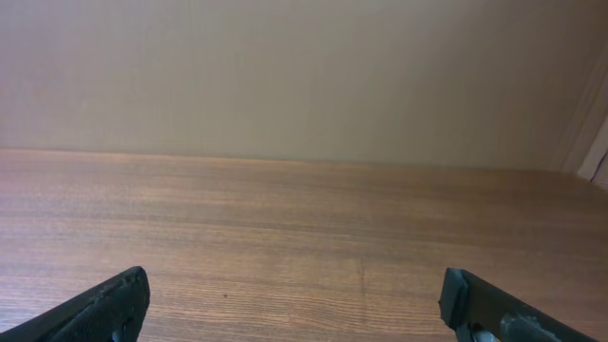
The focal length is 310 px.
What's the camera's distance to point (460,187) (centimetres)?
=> ~55.4 centimetres
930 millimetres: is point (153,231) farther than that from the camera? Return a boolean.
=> false
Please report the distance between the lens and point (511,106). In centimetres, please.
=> ~58.0 centimetres
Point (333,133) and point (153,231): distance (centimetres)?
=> ~36.9 centimetres
